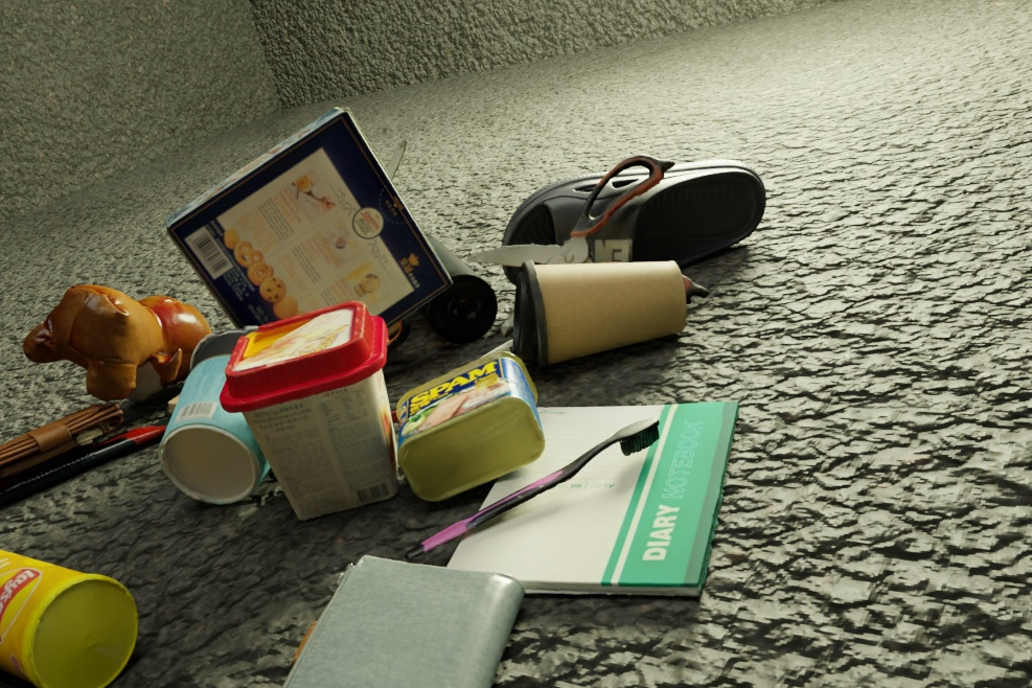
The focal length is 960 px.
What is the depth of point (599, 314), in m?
0.752
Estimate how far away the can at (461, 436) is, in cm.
66.8
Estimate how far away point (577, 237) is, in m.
0.868
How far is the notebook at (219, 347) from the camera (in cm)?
95.1
